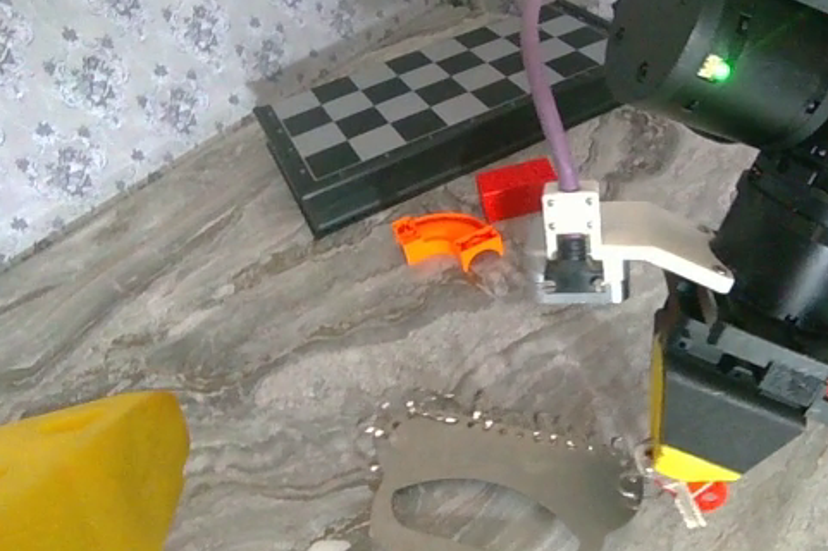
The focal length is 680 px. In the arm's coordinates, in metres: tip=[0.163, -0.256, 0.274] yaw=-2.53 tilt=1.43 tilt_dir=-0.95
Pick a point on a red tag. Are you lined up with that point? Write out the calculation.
Red tag: pixel (704, 496)
Spot straight below the gripper: below the image
Error right in the image ≈ 0.058 m
Error up in the image ≈ 0.118 m
Image right, in the arm's axes = (cos(yaw), sin(yaw)) = (cos(-2.53), sin(-2.53)) = (-0.819, -0.574)
Image up, in the arm's axes = (-sin(yaw), cos(yaw)) = (0.574, -0.819)
Move = error right × image right + error up × image up = 0.058 × (-0.819, -0.574) + 0.118 × (0.574, -0.819) = (0.020, -0.130) m
Target = tip + move = (0.163, -0.256) + (0.020, -0.130) = (0.183, -0.386) m
Distance to move = √(0.020² + (-0.130)²) = 0.132 m
Lined up (within 0.02 m)? 0.132 ≥ 0.02, so no
